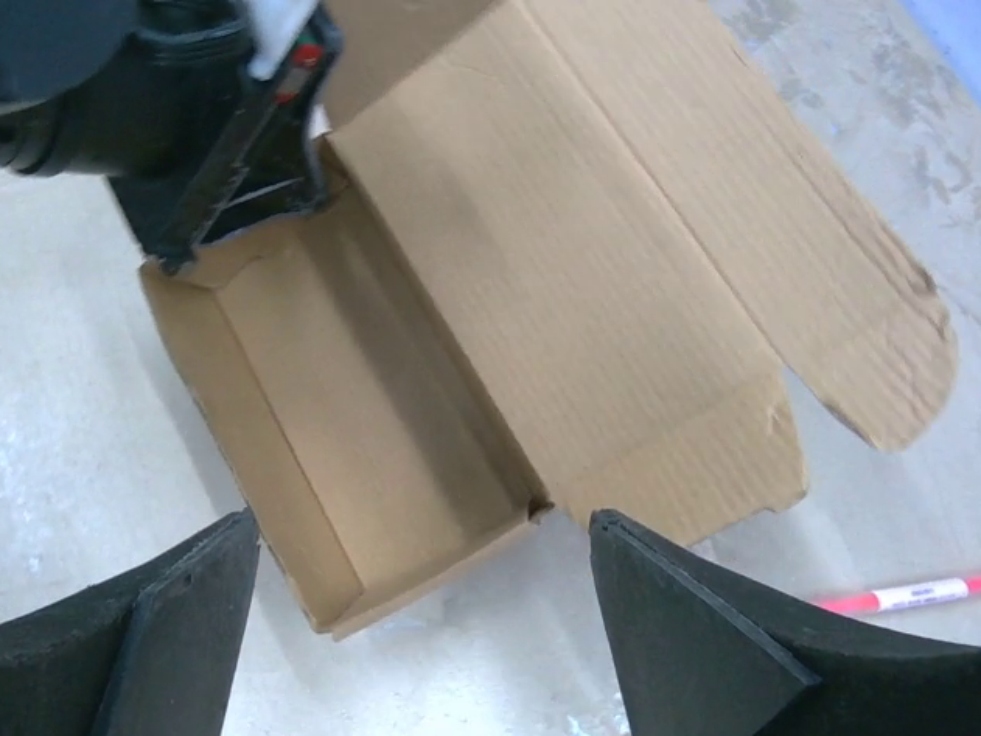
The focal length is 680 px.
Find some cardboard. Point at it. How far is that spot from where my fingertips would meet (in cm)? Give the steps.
Where the fingertips would meet: at (425, 502), depth ≈ 14.8 cm
Cardboard: at (478, 350), depth ≈ 24.9 cm
Ahead = object depth - fingertip depth = 24.9 - 14.8 = 10.1 cm
Right of the fingertips ≈ 1.8 cm
Down from the fingertips ≈ -3.8 cm
Straight-line distance = sqrt(ahead^2 + right^2 + down^2) = sqrt(10.1^2 + 1.8^2 + (-3.8)^2) = 10.9 cm
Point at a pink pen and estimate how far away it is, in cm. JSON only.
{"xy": [946, 590], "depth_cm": 32.6}
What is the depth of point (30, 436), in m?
0.310
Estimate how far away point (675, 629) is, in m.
0.097
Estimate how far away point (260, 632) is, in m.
0.296
